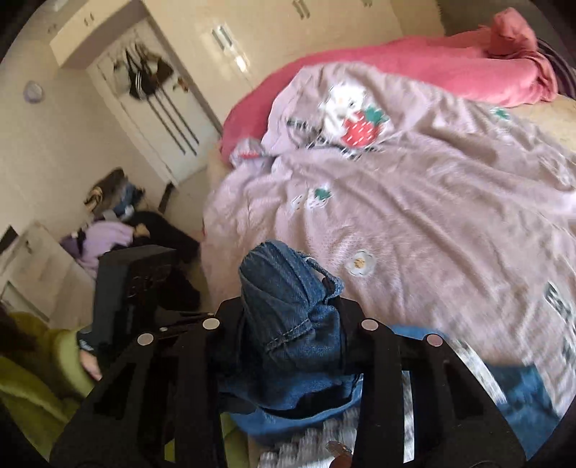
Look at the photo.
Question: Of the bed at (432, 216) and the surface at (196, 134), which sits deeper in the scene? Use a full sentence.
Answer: Between the bed at (432, 216) and the surface at (196, 134), the more distant from the lens is the surface at (196, 134).

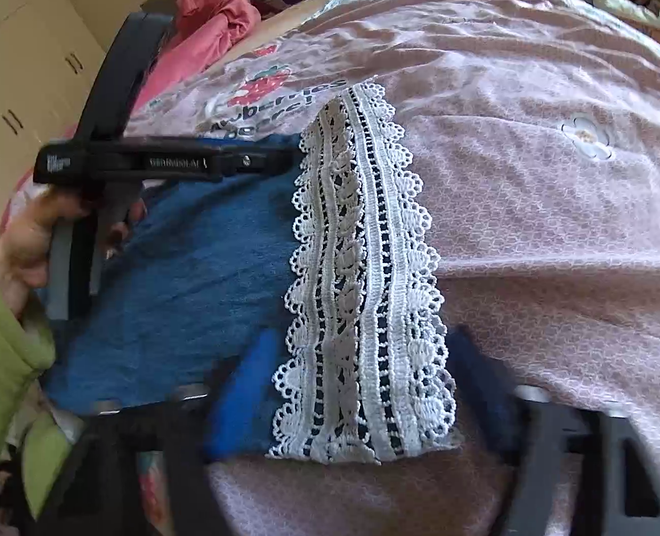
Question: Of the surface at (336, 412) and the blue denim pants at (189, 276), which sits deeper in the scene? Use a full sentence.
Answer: Between the surface at (336, 412) and the blue denim pants at (189, 276), the more distant from the lens is the blue denim pants at (189, 276).

